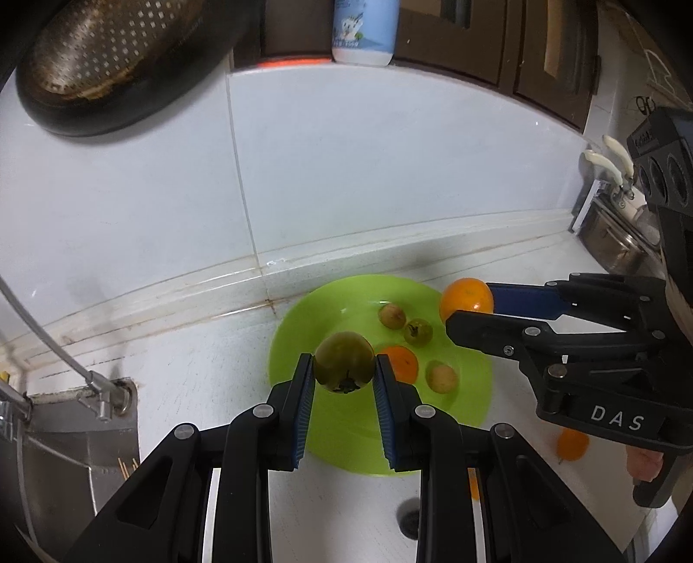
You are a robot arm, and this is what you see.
**In camera depth, does carrying the green fruit seen at [343, 361] to the green plate seen at [302, 329] take it farther from the lens or closer to the lens?
[A] farther
[B] closer**
[A] farther

**For grasp planning: is the width of the green fruit seen at [343, 361] more than 0.01 m?
[A] Yes
[B] No**
[A] Yes

